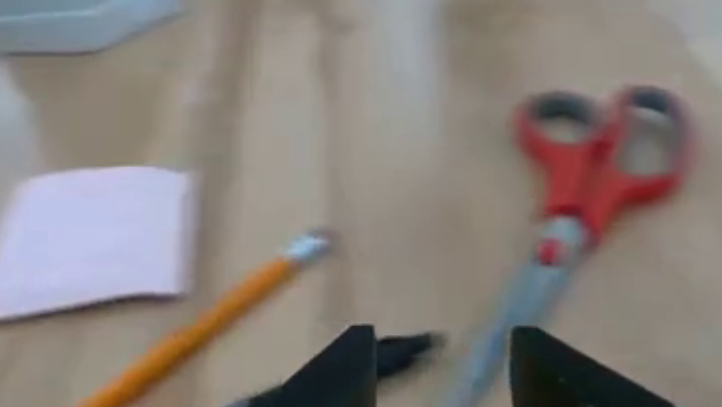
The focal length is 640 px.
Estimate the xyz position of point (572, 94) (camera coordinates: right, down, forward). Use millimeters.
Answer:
(100, -51, 304)

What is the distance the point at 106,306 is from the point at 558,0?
0.315 meters

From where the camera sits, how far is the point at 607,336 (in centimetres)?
20.2

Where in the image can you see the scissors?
(586, 207)

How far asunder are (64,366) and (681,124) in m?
0.263

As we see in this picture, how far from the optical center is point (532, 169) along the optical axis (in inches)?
10.70

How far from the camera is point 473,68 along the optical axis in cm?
34.2

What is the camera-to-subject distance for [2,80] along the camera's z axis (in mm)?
381

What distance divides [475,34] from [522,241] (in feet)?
0.568

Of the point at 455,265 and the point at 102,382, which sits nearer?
the point at 102,382

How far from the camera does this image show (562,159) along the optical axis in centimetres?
26.2

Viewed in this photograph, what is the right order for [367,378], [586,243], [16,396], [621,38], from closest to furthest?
[367,378], [16,396], [586,243], [621,38]

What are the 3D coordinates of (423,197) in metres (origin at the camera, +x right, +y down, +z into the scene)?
(0.026, -0.002, 0.264)

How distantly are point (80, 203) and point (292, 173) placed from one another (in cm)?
8.8

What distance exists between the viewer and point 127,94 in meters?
0.353

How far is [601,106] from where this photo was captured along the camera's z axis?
0.304 metres

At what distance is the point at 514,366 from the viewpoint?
0.323ft

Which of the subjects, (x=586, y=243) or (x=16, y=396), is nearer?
(x=16, y=396)
